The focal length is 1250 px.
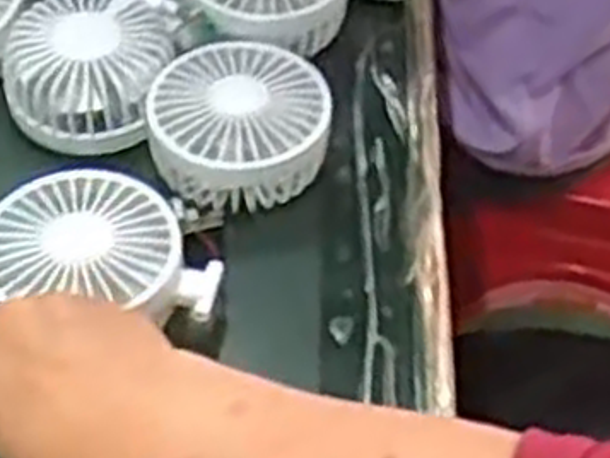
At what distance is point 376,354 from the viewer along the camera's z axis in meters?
0.56

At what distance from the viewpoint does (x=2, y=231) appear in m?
0.56

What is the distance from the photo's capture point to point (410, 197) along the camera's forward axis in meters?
0.63

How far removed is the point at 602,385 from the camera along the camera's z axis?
32.99 inches

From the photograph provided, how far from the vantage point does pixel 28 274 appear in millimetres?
538

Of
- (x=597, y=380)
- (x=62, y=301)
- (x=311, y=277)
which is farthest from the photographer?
(x=597, y=380)

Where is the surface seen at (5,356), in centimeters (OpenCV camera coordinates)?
(-10.8, 4.6, 44.6)

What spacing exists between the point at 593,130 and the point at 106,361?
544 millimetres

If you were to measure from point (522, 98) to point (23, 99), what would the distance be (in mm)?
354

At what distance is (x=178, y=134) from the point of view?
1.964 feet

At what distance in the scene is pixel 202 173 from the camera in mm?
593

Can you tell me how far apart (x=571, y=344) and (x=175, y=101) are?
365 millimetres

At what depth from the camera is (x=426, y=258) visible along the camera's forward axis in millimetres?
603

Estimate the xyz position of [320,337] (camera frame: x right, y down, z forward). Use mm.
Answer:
(7, 50, 571)

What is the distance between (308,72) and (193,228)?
10.2 centimetres

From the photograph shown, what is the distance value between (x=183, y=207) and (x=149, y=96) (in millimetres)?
59

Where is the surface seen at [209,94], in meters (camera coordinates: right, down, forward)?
(-0.047, -0.066, 0.615)

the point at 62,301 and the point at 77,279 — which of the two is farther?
the point at 77,279

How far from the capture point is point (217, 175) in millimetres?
594

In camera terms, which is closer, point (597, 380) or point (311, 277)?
point (311, 277)

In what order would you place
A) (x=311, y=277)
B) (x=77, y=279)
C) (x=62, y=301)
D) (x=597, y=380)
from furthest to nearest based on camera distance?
(x=597, y=380), (x=311, y=277), (x=77, y=279), (x=62, y=301)

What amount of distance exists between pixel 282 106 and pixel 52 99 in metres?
0.12

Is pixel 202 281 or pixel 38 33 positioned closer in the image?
pixel 202 281
